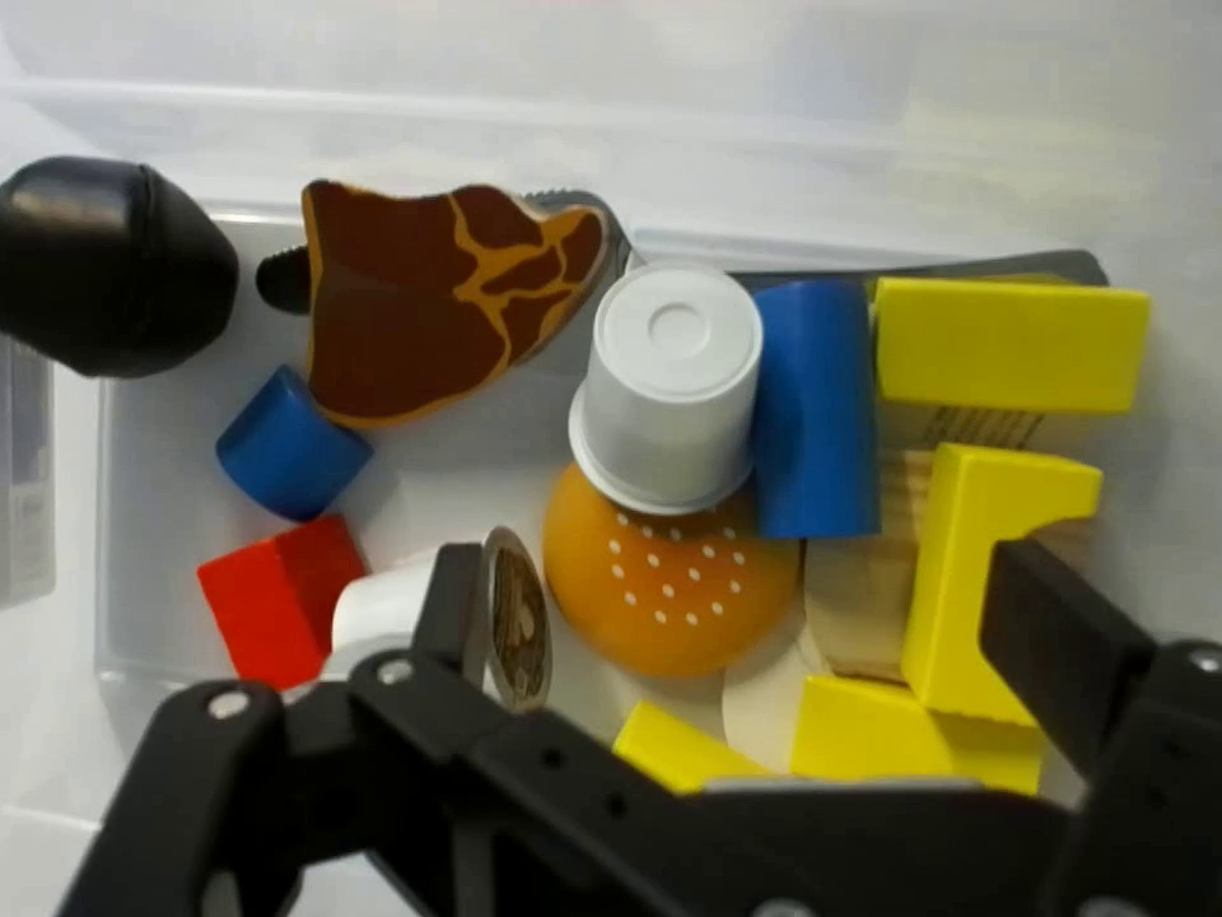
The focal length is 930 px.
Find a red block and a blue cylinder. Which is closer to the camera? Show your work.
Red block: pixel (274, 583), depth ≈ 25.2 cm
Blue cylinder: pixel (817, 403), depth ≈ 21.9 cm
Compare the depths: 21.9 < 25.2
Closer to the camera: blue cylinder
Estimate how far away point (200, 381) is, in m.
0.28
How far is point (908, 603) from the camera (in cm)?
24.1
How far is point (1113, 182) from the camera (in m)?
0.24
